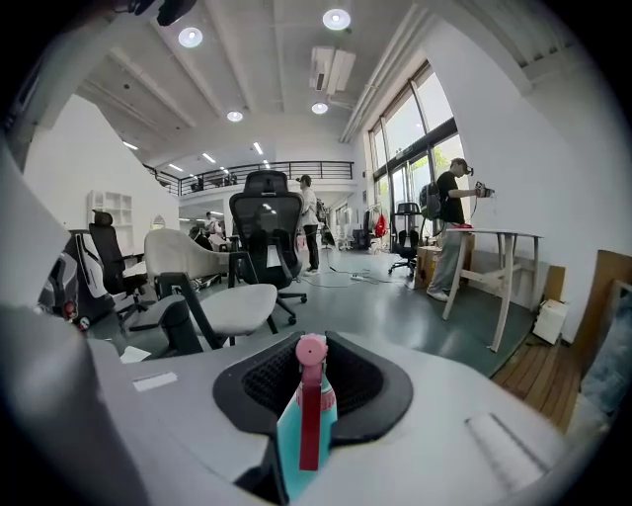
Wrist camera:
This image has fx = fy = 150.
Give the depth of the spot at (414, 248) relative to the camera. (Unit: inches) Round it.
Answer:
~80 in
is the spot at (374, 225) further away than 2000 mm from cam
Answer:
yes
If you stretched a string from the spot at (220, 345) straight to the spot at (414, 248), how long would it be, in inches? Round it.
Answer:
~98 in
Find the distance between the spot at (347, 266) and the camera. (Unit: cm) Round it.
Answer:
~303 cm
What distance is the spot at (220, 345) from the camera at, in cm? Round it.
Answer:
~37 cm
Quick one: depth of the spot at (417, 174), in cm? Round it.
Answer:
~287 cm
